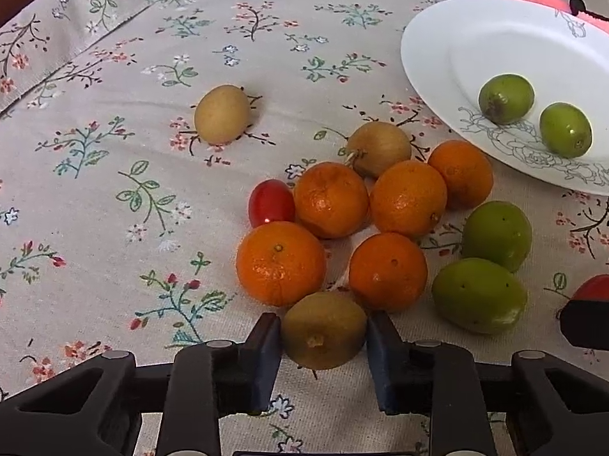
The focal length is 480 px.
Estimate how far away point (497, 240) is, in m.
0.179
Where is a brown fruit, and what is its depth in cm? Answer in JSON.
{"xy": [323, 336], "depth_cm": 14.0}
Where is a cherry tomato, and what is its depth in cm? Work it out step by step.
Location: (271, 204)
Edges: (247, 206), (293, 198)
Span in pixels = sqrt((293 - 247)^2 + (206 - 198)^2) = 47 px
Real span ≈ 1.9 cm
Depth = focal length * real span / span in pixels = 480 * 1.9 / 47 = 19.4 cm
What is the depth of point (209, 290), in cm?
18.3
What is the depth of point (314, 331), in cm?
14.0
